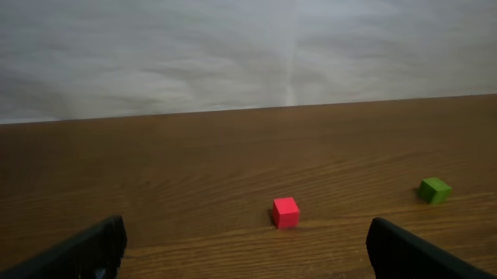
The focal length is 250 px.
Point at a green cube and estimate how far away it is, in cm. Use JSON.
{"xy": [435, 190], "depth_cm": 35.3}
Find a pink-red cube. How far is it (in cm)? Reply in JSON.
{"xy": [286, 211], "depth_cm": 30.9}
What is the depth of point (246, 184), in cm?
39.4
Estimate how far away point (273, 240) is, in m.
0.302
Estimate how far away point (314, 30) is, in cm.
60.1
